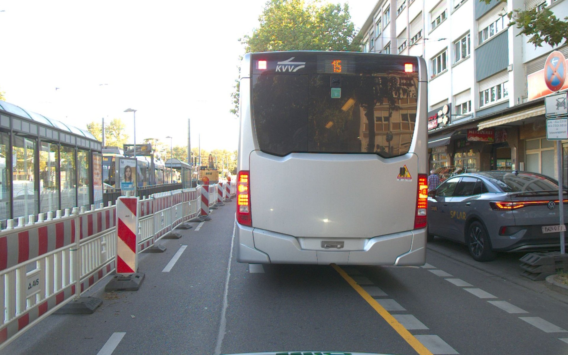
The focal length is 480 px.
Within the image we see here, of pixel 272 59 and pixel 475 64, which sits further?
pixel 475 64

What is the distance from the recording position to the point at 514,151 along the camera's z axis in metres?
19.6

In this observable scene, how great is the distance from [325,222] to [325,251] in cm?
35

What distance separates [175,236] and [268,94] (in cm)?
663

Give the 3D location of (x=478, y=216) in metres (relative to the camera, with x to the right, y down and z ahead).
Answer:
(3.58, 0.76, 8.99)

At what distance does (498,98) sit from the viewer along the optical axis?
21.1 meters

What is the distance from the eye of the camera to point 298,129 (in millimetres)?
6099

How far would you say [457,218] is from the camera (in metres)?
9.79

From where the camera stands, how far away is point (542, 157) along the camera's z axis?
716 inches

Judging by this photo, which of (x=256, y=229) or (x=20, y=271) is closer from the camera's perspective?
(x=20, y=271)

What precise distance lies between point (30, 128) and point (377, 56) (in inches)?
317

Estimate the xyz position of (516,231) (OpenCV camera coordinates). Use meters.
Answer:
(3.89, 0.93, 8.13)

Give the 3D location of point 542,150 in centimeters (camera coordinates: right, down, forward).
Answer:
(965, -88, 1818)

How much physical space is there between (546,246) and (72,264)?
7402 millimetres

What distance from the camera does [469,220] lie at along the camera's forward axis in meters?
9.43

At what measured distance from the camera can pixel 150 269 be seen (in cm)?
774

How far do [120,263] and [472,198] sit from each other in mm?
6424

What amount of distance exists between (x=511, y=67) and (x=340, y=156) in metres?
16.0

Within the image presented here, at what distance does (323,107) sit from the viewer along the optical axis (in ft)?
19.9

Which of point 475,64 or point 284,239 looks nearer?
point 284,239

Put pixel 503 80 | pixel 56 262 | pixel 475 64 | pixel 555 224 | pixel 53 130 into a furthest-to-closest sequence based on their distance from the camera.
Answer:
1. pixel 475 64
2. pixel 503 80
3. pixel 53 130
4. pixel 555 224
5. pixel 56 262

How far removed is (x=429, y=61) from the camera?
6.21 meters

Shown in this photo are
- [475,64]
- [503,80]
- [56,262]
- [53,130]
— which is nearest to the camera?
[56,262]
